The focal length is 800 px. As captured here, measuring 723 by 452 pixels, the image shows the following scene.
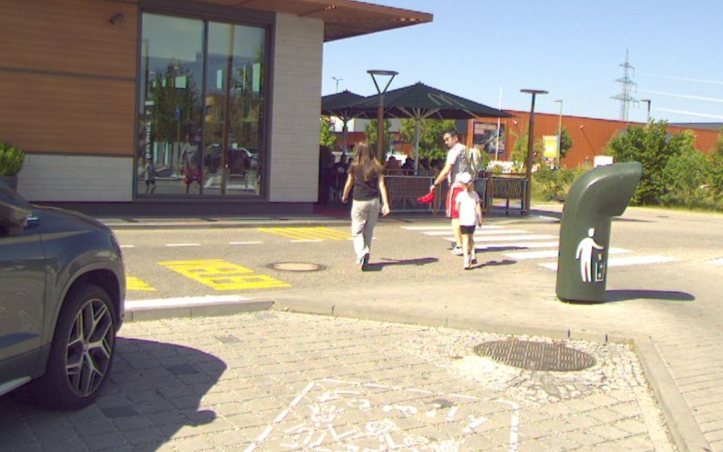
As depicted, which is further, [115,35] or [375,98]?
[375,98]

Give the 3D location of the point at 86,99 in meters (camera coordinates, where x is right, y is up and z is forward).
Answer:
(-4.82, 2.11, 13.67)

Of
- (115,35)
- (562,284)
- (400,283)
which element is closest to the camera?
(562,284)

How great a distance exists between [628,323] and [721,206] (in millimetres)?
22708

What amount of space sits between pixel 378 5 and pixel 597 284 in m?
8.04

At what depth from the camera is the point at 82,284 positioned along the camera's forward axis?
4.49m

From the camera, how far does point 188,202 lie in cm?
1500

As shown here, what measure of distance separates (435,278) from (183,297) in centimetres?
290

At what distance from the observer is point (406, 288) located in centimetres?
798

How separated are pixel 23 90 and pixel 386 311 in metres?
9.03

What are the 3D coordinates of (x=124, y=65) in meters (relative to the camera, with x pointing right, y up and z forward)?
(-4.25, 2.76, 13.98)

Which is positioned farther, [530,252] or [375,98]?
[375,98]

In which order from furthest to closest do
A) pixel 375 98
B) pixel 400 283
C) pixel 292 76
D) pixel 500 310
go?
pixel 375 98 > pixel 292 76 > pixel 400 283 > pixel 500 310

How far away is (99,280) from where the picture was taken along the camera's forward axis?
469 centimetres

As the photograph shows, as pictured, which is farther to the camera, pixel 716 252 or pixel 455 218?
pixel 716 252

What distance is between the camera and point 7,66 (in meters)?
12.9

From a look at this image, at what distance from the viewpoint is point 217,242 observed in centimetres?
1140

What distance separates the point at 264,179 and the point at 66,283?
11507 millimetres

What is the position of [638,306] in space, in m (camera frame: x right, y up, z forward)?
(2.62, -0.72, 7.71)

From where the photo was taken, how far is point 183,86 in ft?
114

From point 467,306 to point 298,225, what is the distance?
7205 mm

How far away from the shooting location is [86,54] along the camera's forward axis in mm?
13611

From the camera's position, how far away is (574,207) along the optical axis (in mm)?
7794
